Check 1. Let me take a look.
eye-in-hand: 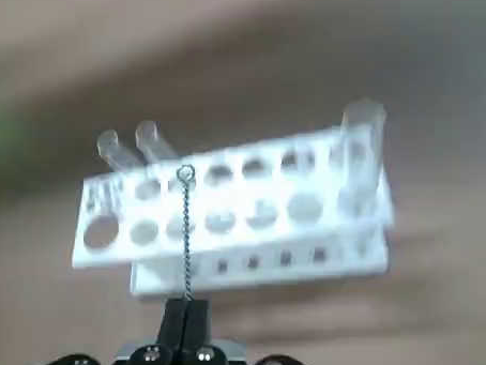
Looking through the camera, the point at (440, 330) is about 0.300 m away.
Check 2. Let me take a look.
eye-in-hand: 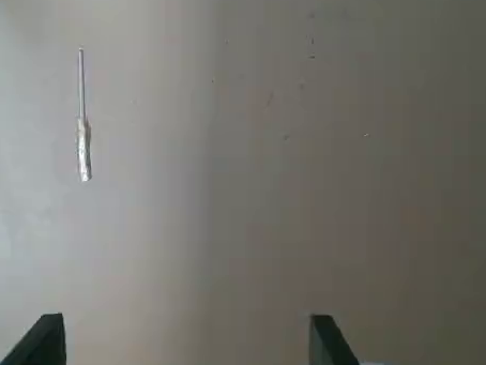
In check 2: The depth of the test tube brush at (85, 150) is 0.598 m.
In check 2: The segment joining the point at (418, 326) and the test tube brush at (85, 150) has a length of 0.557 m.
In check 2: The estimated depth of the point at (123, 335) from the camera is 0.637 m.
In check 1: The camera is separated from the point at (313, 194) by 0.257 m.
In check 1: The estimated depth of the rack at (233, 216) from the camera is 0.260 m.
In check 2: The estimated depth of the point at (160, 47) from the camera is 0.578 m.
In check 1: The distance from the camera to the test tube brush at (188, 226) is 0.248 m.
